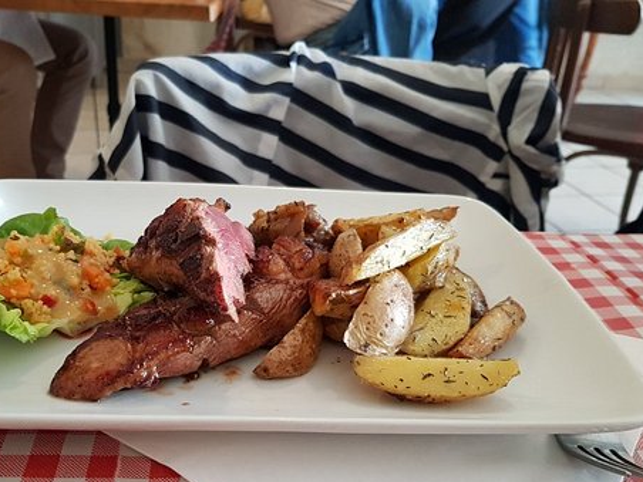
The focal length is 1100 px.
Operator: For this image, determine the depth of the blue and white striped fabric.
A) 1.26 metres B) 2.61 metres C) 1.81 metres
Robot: A) 1.26 metres
